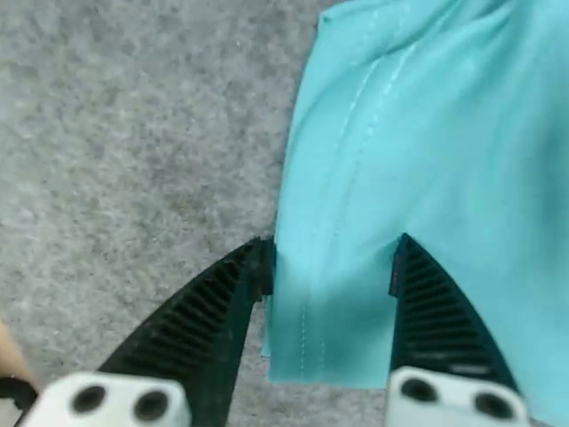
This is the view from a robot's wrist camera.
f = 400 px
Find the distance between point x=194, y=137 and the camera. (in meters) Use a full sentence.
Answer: Looking through the camera, point x=194, y=137 is about 0.108 meters away.
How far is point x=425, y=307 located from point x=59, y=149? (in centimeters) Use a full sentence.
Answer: The vector from point x=425, y=307 to point x=59, y=149 has a length of 10.5 centimeters.
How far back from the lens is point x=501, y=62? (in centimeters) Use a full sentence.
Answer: Seen from the camera, point x=501, y=62 lies at a depth of 9.4 centimeters.
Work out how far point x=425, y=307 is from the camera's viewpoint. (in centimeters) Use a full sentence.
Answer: The depth of point x=425, y=307 is 9.5 centimeters.
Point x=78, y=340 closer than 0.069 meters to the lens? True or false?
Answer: False
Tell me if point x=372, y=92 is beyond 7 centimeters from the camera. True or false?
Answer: True
